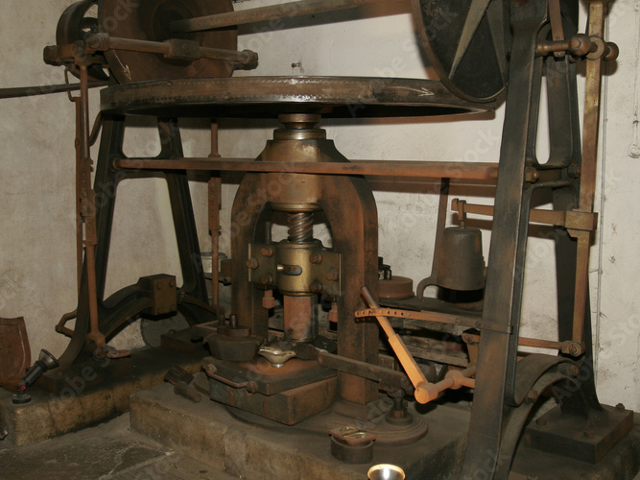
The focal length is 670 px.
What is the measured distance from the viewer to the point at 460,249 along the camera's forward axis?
255 cm

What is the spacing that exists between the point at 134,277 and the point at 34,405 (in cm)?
114

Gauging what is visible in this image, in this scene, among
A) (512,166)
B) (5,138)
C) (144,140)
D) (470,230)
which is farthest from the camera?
(144,140)

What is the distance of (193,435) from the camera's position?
2749 mm

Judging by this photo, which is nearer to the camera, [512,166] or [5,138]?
[512,166]

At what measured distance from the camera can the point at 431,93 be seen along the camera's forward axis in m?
2.20

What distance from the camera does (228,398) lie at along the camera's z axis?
2722mm

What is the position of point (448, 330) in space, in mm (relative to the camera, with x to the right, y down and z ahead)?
(527, 370, 2738)

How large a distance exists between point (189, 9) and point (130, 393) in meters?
2.01

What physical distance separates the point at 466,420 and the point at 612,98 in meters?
1.49

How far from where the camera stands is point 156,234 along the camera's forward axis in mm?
4100

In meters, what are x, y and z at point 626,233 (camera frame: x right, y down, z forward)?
(1.32, -0.03, 2.85)

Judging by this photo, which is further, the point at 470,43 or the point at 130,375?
the point at 130,375

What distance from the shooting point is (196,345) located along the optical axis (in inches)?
147

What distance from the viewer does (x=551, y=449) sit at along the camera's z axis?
8.20 ft

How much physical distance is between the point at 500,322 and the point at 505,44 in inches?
39.6

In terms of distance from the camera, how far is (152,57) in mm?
3205

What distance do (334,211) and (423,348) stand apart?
83 centimetres

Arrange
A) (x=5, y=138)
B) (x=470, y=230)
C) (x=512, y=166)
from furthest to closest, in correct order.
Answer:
(x=5, y=138), (x=470, y=230), (x=512, y=166)

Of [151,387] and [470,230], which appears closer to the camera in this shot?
[470,230]

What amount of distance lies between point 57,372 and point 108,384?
251 millimetres

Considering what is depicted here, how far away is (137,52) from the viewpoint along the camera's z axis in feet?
10.3

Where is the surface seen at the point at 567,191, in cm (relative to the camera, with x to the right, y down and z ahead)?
(87, -17, 233)
